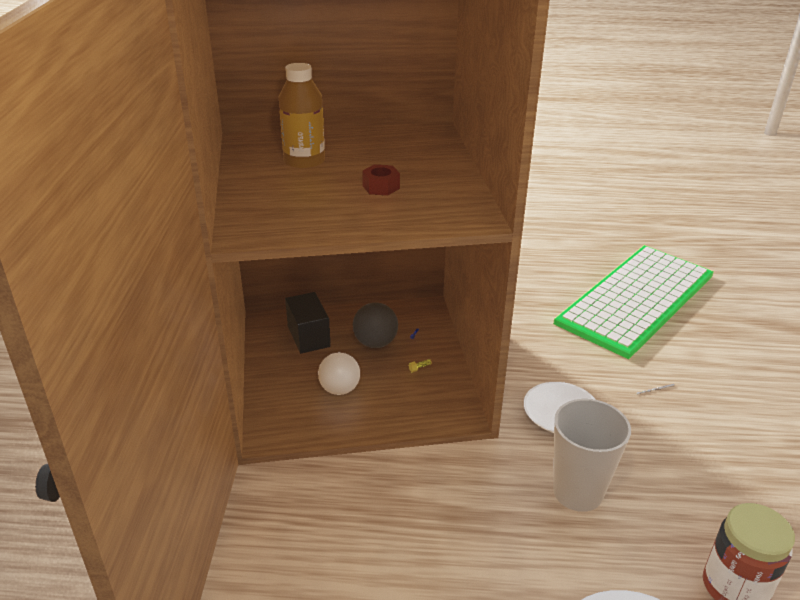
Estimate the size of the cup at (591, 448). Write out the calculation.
Physical size ≈ 12.9 cm
Edges: (590, 510), (592, 399)
Apparent size = √((592 - 590)² + (510 - 399)²) = 111 px
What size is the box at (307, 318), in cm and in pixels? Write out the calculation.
Physical size ≈ 8.7 cm
Edges: (302, 294), (314, 350)
Apparent size = √((314 - 302)² + (350 - 294)²) = 57 px
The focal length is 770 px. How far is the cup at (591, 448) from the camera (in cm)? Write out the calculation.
Depth = focal length · physical size / apparent size = 770 · 12.9 / 111 = 89.5 cm
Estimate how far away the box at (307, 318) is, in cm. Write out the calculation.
Depth = focal length · physical size / apparent size = 770 · 8.7 / 57 = 117.5 cm
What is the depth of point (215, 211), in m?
0.852
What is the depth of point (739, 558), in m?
0.752
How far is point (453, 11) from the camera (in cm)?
98.7
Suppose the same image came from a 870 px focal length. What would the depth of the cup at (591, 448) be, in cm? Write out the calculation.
Depth = focal length · physical size / apparent size = 870 · 12.9 / 111 = 101.1 cm
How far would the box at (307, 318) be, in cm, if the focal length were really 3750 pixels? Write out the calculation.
Depth = focal length · physical size / apparent size = 3750 · 8.7 / 57 = 572.4 cm
